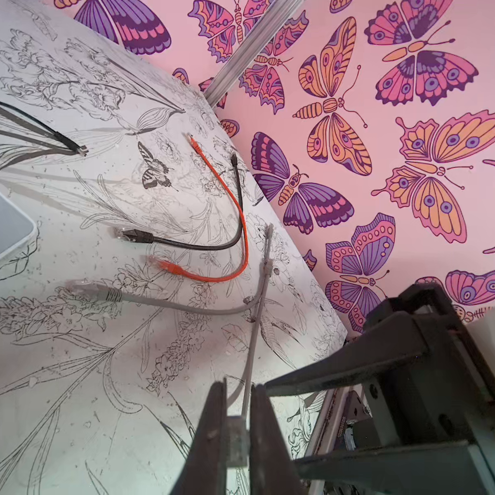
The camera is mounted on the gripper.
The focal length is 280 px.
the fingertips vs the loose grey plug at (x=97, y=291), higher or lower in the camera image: lower
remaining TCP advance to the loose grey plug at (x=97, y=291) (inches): 5.4
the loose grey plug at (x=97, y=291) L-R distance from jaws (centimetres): 11.7 to the left
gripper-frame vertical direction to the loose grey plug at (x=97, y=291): down
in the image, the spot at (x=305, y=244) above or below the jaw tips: above
